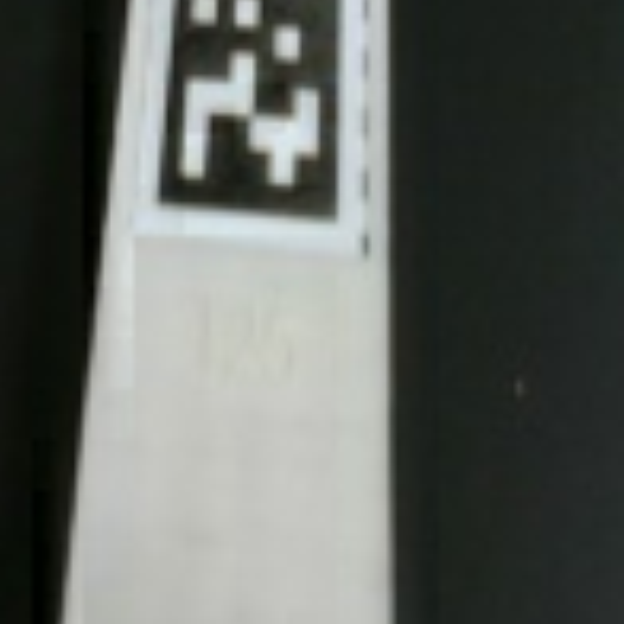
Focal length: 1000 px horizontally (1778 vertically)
Query: Tell me which of the spot at pixel (315, 28) and the spot at pixel (538, 417) sits nearer to the lens.
Result: spot at pixel (315, 28)
Query: distance from camera to the spot at pixel (206, 455)? (in inches) A rough figure will do.
Result: 4
Query: Which of these is closer to the viewer: the spot at pixel (226, 245) or the spot at pixel (468, 168)?
Result: spot at pixel (226, 245)
Query: Camera distance of the spot at pixel (448, 168)? (in inches) A rough figure will do.
Result: 6
Query: Where along the depth axis is the spot at pixel (531, 576), counting from the camera? (in inches) A rough figure will do.
Result: 5
